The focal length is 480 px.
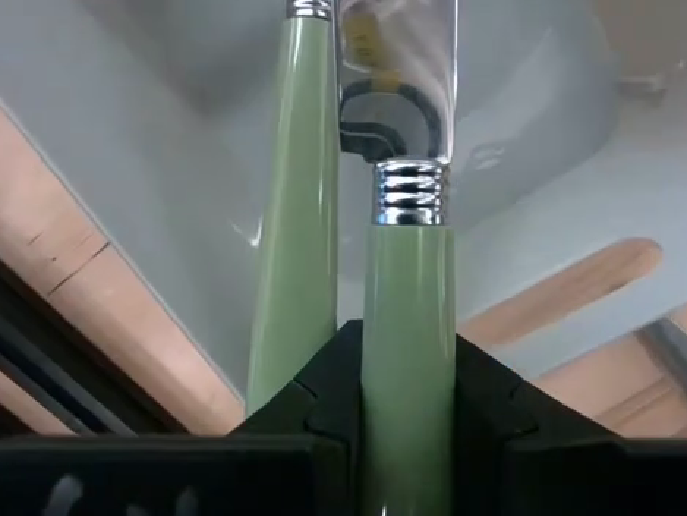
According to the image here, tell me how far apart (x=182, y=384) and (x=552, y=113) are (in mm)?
176

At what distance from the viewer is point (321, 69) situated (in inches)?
4.06

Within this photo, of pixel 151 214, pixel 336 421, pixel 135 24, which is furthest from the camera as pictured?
pixel 151 214

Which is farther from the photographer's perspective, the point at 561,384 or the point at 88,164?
the point at 561,384

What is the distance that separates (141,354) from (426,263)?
0.161 metres

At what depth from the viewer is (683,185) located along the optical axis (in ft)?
0.543

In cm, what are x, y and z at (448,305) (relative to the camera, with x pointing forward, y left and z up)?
(7.4, -1.7, -0.7)

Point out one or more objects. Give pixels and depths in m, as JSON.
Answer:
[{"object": "knife", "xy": [405, 286], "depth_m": 0.072}]

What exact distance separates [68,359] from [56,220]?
54mm

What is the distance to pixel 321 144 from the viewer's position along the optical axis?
0.335 feet

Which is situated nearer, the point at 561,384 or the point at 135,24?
the point at 135,24

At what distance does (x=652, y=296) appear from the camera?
0.180 m

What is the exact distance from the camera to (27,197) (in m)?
0.177

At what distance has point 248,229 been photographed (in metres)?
0.175

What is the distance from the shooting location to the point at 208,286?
18.3 centimetres

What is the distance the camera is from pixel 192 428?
0.206 metres

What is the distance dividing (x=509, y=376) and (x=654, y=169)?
0.131 m

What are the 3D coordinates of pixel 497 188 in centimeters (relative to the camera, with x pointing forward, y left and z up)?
(16.8, -5.5, 2.5)
